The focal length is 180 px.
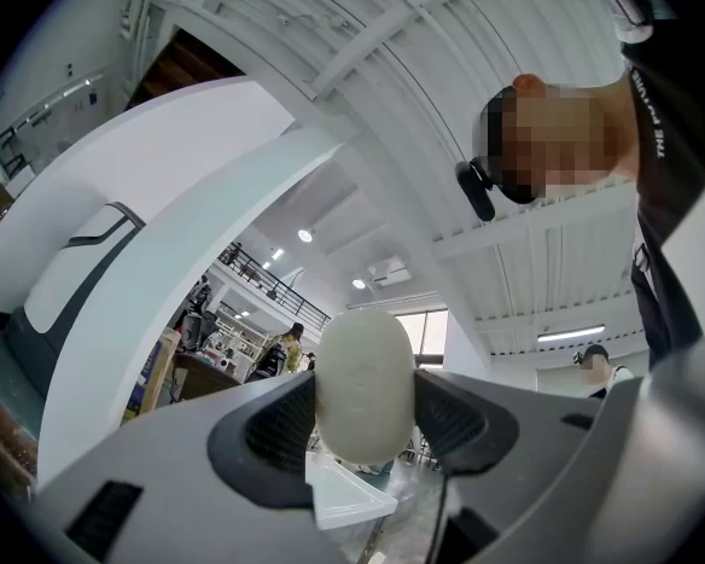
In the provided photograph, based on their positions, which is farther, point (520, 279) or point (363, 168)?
point (520, 279)

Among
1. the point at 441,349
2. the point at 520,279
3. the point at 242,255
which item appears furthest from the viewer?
the point at 242,255

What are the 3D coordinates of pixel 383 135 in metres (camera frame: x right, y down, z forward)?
(0.256, -1.270, 1.331)

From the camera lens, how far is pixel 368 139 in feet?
4.55

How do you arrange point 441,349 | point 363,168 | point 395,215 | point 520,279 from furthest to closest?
point 441,349, point 520,279, point 395,215, point 363,168

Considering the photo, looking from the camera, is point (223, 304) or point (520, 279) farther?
point (223, 304)

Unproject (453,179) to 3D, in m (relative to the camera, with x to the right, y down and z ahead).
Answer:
(0.904, -0.936, 1.402)

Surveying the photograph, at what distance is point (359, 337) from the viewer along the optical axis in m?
0.09

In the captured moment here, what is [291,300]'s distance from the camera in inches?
267.60

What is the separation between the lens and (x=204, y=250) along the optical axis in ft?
1.61

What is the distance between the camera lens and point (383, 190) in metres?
1.47

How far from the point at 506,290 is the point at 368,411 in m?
2.95

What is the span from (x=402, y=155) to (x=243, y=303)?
20.686 feet

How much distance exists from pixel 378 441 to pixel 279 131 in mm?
3173

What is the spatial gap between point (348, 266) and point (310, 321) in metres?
2.71

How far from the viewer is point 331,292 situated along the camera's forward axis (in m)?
8.05

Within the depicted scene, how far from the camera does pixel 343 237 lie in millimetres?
6492

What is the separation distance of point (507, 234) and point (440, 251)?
729mm

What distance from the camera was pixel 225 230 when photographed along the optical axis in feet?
1.79

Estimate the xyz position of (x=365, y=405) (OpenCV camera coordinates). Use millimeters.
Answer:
(6, 62, 81)

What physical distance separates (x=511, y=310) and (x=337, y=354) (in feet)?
11.30

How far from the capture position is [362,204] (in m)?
5.20

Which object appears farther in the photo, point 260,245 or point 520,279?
point 260,245
